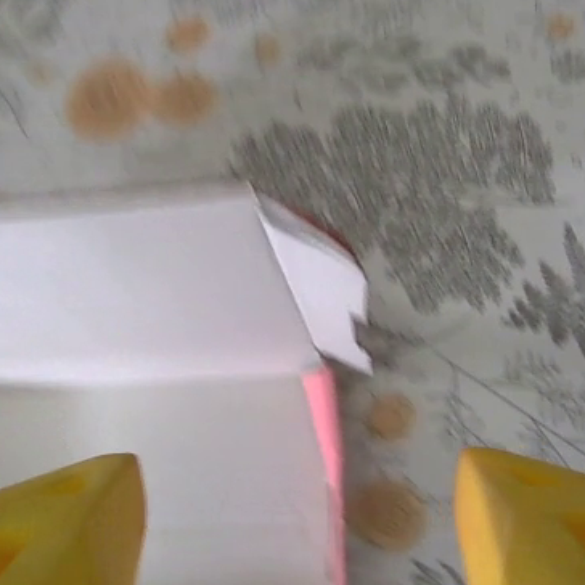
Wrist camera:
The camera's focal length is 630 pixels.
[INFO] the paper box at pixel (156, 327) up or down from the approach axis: Down
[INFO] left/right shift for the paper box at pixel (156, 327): Left 0.047 m
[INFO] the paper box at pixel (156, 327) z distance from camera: 0.218 m
